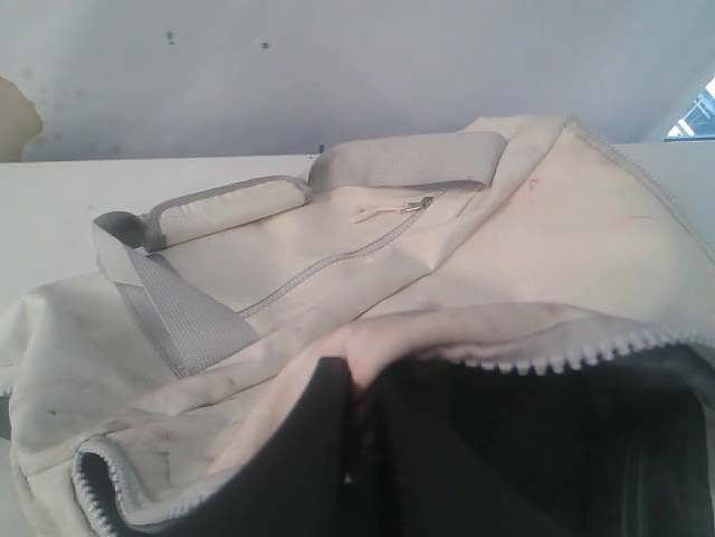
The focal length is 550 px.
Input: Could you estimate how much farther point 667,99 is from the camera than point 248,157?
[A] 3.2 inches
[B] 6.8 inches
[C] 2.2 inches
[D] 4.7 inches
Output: [B]
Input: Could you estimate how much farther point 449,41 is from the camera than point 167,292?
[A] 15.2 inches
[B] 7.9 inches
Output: [B]
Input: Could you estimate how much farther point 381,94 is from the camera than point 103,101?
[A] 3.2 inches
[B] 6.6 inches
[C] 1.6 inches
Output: [A]
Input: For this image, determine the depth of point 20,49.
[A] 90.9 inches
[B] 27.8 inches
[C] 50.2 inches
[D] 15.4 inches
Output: [D]
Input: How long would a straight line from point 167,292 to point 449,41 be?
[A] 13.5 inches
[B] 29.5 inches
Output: [A]
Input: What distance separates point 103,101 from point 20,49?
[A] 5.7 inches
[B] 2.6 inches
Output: [B]
